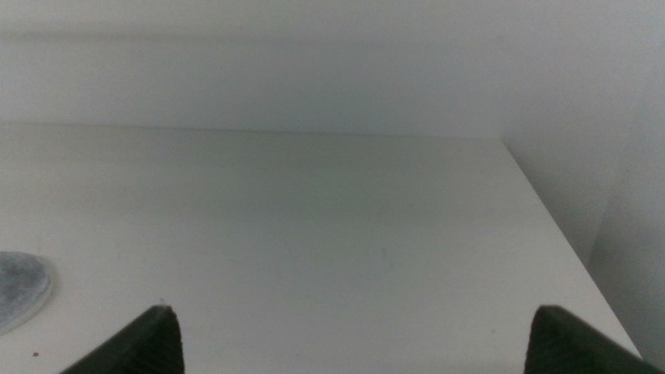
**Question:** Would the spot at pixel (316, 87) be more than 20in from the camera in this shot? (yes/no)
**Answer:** yes

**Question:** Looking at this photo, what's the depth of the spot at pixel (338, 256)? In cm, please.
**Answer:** Somewhere near 43.1cm.

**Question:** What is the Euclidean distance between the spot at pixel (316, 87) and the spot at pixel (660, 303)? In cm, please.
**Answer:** The distance is about 42.7cm.

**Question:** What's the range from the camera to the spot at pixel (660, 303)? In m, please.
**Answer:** It's about 0.596m away.

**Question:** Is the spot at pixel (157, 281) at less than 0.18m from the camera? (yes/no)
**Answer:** no

